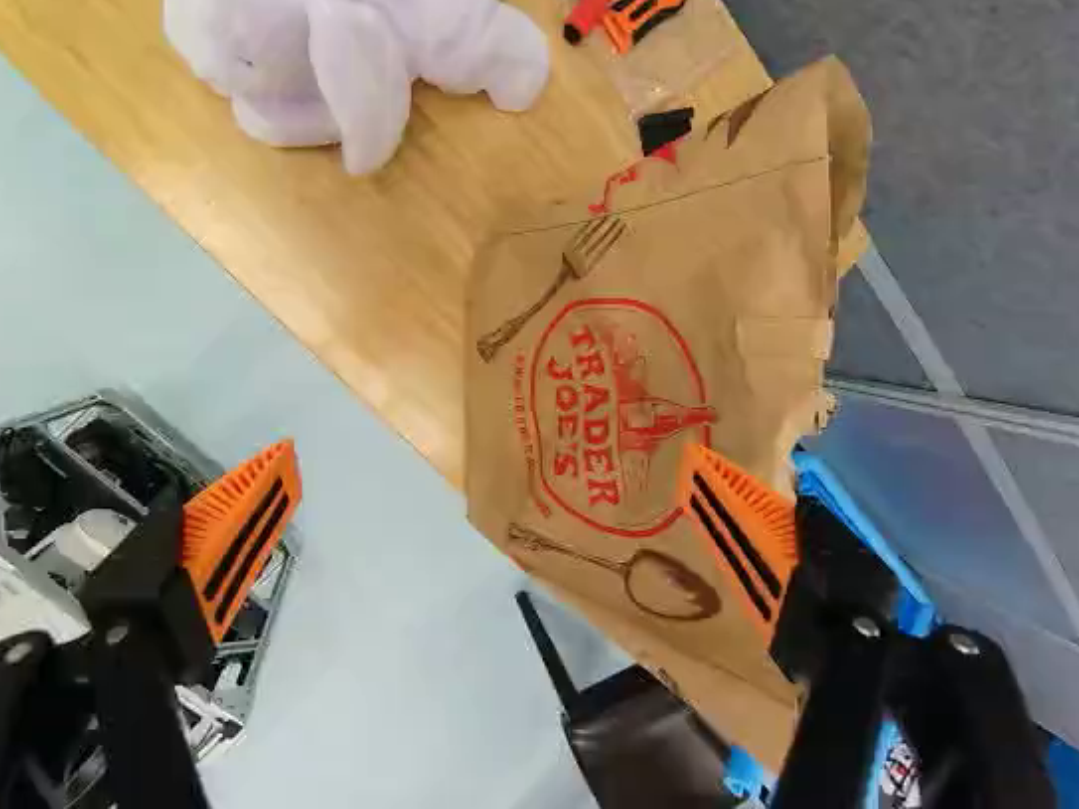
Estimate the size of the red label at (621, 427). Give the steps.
Physical span ≈ 17.4 cm
Opposite edges: (621, 299), (621, 533)
Apparent span = 533 - 299 = 234 px
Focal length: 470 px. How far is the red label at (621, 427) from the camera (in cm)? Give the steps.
Depth = focal length × physical span / apparent span = 470 × 17.4 / 234 = 34.9 cm
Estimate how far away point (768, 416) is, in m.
0.250
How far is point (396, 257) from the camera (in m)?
0.483
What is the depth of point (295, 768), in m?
1.219
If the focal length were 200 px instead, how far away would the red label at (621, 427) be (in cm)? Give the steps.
Depth = focal length × physical span / apparent span = 200 × 17.4 / 234 = 14.9 cm
